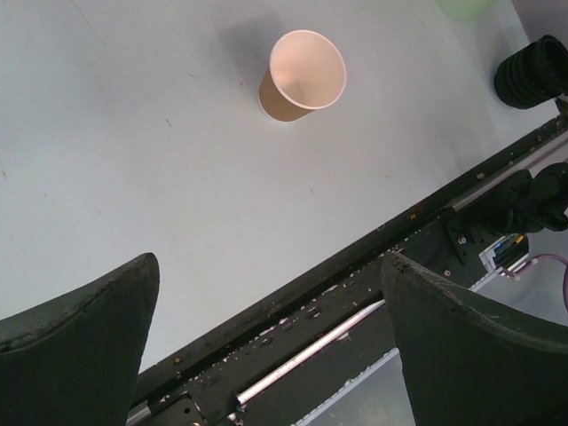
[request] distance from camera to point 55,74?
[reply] 404 mm.
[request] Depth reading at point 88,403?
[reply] 91 mm.
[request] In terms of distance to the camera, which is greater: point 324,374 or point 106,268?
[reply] Point 324,374.
